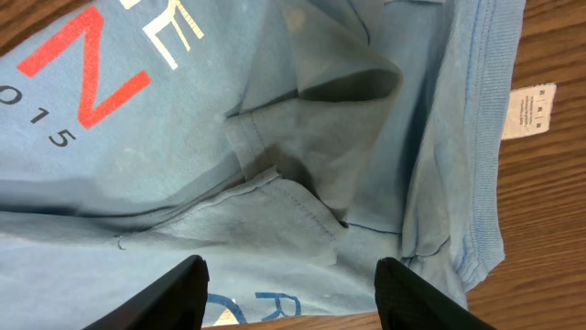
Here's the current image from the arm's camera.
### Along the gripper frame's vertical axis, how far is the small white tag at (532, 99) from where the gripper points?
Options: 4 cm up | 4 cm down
4 cm up

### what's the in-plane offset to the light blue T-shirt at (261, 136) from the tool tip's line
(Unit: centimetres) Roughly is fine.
2 cm to the left, then 2 cm up

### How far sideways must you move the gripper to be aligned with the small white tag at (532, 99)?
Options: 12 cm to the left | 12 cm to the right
12 cm to the right

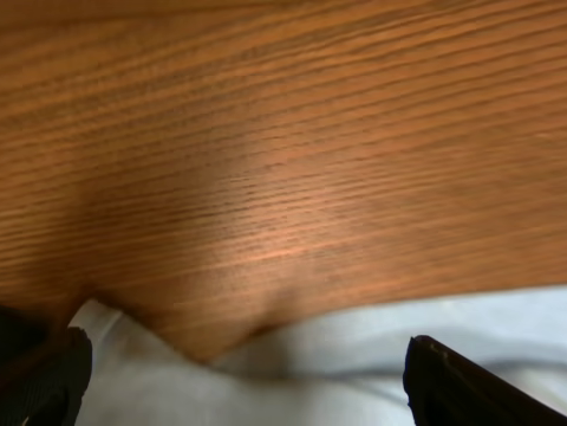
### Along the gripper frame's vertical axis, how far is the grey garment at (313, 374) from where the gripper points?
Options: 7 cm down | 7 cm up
7 cm down

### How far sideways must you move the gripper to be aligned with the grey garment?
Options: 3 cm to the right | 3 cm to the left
3 cm to the right

